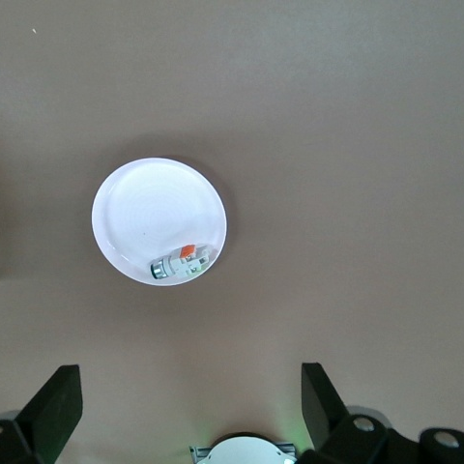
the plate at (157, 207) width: 18.2 cm
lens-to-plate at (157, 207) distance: 51.2 cm
